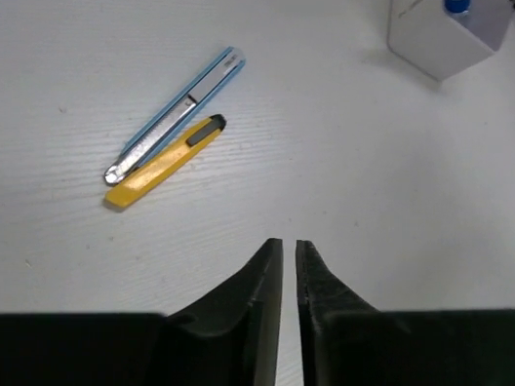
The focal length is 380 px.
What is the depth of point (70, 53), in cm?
24.1
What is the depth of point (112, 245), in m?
0.23
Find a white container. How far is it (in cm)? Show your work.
Location: (442, 44)
Opposite edges: (390, 23), (509, 23)
Size in the image = 509 - 390 = 119 px
True size ≈ 12.3 cm
Depth = focal length * true size / size in the image = 380 * 12.3 / 119 = 39.3 cm
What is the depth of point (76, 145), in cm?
23.3
